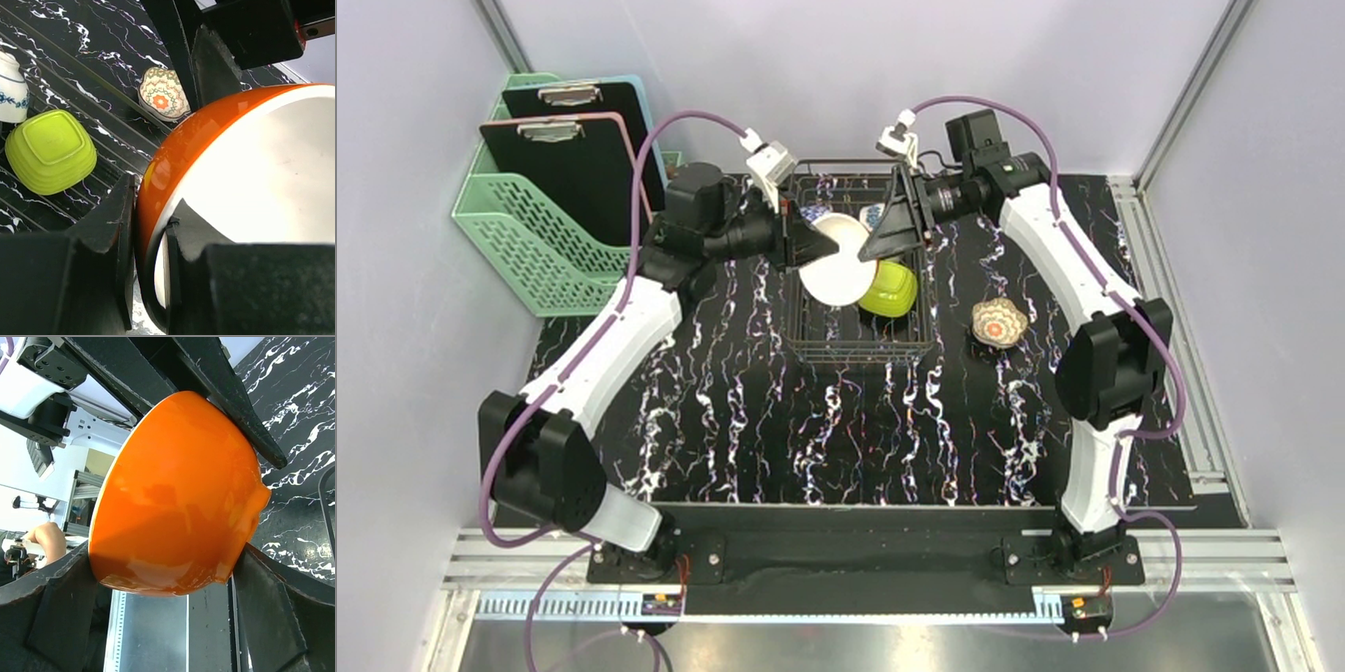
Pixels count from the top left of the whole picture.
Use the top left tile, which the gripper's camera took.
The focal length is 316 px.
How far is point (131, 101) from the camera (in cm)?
50.9
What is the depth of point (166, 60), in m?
0.582
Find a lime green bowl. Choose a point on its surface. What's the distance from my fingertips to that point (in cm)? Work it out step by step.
Where the fingertips would meet: pixel (151, 185), depth ≈ 14.9 cm
Lime green bowl: pixel (51, 151), depth ≈ 36.3 cm
Forward = object depth - fingertip depth = 36.3 - 14.9 = 21.4 cm
Right of the fingertips ≈ -11.8 cm
Down from the fingertips ≈ -1.1 cm
Straight-line distance = √(forward² + right² + down²) = √(21.4² + (-11.8)² + (-1.1)²) = 24.5 cm
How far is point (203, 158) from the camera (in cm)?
9.0
